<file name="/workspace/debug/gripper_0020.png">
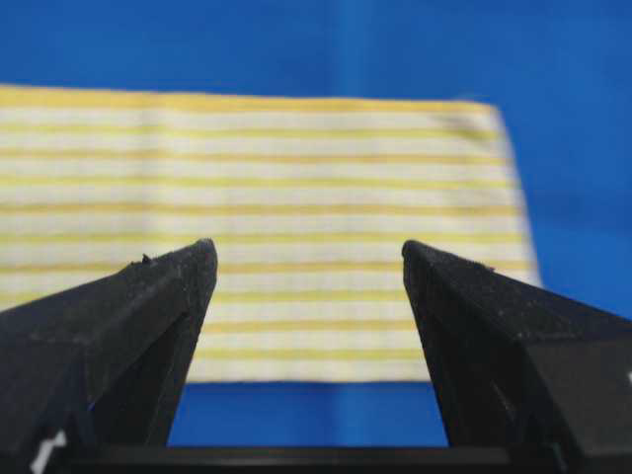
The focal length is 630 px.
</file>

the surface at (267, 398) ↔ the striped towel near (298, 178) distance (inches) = 3.9
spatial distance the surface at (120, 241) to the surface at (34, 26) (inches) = 4.6
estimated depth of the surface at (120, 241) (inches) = 10.9
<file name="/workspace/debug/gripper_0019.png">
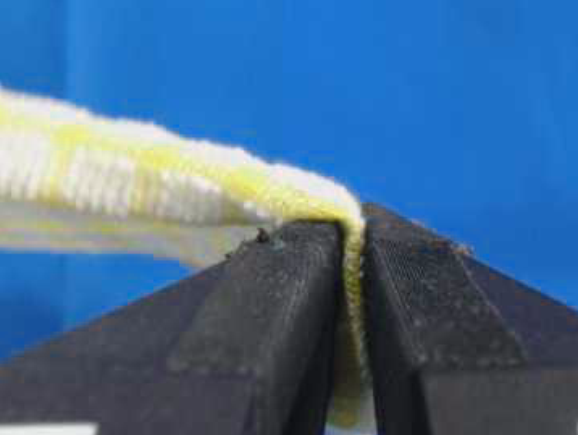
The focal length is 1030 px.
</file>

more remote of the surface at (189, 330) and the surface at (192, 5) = surface at (192, 5)
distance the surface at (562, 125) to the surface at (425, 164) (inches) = 2.0
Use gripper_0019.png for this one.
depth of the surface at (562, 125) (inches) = 13.4
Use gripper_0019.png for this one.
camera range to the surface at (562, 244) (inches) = 12.9
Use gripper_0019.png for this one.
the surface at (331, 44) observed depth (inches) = 13.5
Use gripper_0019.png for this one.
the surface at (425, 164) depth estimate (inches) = 13.0
